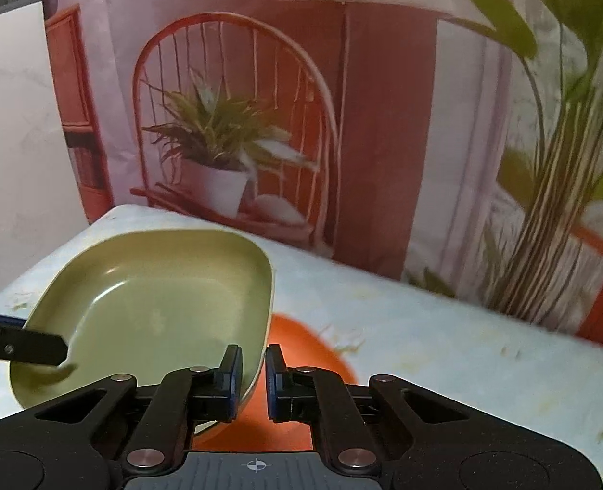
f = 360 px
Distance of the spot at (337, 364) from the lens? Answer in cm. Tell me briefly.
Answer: Estimated at 29.8 cm.
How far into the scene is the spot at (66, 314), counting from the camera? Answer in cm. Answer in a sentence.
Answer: The camera is 17.3 cm from the spot at (66, 314).
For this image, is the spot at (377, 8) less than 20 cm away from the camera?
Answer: no
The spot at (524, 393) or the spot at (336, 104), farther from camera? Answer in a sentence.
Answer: It's the spot at (336, 104).
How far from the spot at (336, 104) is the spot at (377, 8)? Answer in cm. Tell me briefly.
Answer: approx 13.9 cm
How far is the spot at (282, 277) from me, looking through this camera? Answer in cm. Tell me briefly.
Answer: 44.3 cm or so.
